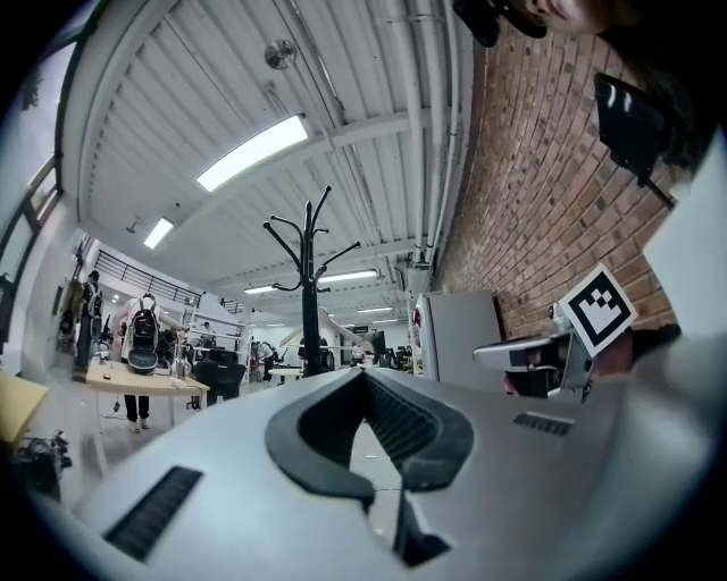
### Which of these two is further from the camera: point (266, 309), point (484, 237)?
point (266, 309)

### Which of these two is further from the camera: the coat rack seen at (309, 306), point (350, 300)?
point (350, 300)

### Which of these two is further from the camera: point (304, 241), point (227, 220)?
point (227, 220)

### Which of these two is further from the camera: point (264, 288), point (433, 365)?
point (264, 288)

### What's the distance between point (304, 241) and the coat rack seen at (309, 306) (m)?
approx. 0.26 meters

